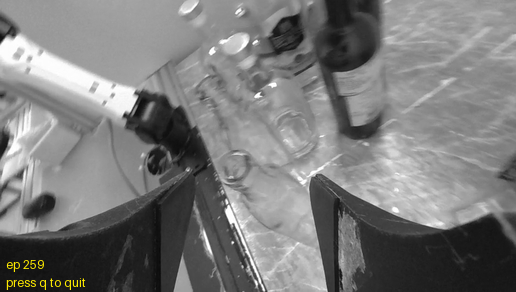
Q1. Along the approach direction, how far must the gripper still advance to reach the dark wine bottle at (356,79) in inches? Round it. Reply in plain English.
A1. The along-axis distance from the fingertips to the dark wine bottle at (356,79) works out to 7 inches.

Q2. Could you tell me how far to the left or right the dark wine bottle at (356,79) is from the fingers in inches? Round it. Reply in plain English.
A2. Taken left-right from the claw, the dark wine bottle at (356,79) is located 4 inches to the right.

